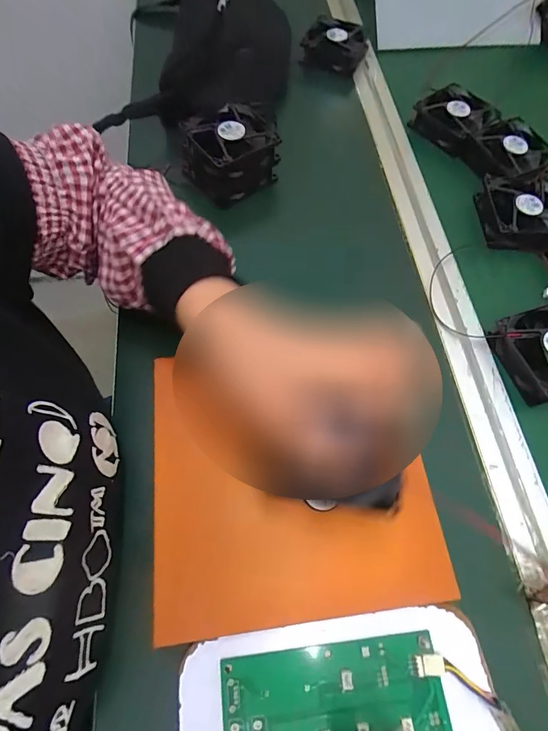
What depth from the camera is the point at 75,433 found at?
24.5 centimetres

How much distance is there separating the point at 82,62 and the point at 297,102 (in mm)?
353

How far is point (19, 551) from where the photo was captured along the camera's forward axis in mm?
199

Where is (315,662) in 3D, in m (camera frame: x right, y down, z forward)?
(0.027, 0.188, 0.248)

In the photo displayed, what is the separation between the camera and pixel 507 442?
32.8 cm

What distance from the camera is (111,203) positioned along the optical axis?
294 mm

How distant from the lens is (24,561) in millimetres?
202

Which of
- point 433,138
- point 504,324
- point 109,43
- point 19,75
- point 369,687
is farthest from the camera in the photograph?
point 19,75

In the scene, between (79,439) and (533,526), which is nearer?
(79,439)

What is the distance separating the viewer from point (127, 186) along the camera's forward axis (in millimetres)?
293

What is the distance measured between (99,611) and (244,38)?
60.8 cm

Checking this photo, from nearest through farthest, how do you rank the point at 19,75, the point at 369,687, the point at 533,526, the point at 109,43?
1. the point at 369,687
2. the point at 533,526
3. the point at 109,43
4. the point at 19,75

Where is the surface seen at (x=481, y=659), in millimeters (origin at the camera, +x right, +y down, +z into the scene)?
(133, 188, 250)

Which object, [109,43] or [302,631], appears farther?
[109,43]

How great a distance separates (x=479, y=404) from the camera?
0.345 m

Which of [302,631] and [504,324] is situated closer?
[302,631]

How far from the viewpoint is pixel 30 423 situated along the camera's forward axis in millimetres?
220

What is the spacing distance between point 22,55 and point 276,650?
890 mm

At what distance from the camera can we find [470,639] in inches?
10.03

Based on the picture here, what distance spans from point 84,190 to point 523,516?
1.371 feet

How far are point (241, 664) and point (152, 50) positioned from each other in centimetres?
70.9

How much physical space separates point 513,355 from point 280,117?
17.44 inches

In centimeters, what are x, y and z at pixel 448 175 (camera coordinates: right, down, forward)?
(22.6, -24.6, 50.7)
